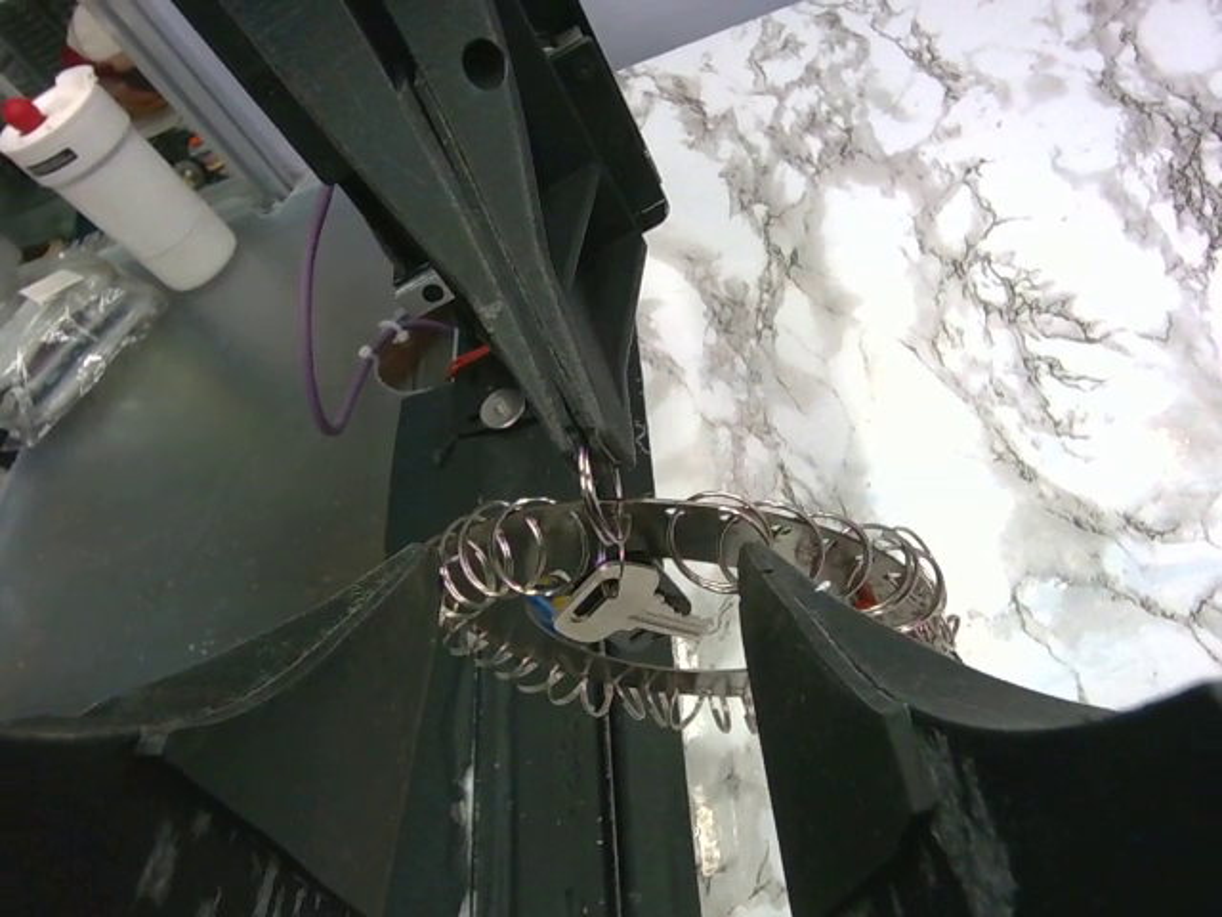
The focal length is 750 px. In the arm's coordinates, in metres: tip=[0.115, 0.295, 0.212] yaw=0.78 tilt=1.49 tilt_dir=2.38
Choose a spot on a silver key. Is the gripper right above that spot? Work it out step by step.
Silver key: at (640, 598)
Spot straight below the gripper: (616, 602)
Offset right in the picture ≈ 0.004 m
Offset up in the picture ≈ 0.003 m
Picture right, in the arm's axes = (cos(yaw), sin(yaw)) = (cos(0.78), sin(0.78)) = (0.711, 0.703)
Picture up, in the arm's axes = (-sin(yaw), cos(yaw)) = (-0.703, 0.711)
Move = offset right · picture right + offset up · picture up = 0.004 · (0.711, 0.703) + 0.003 · (-0.703, 0.711) = (0.001, 0.005) m
Goal = tip + move = (0.115, 0.295) + (0.001, 0.005) = (0.116, 0.300) m
Distance to move = √(0.001² + 0.005²) = 0.005 m
Lined up (within 0.02 m)? 0.005 < 0.02, so yes
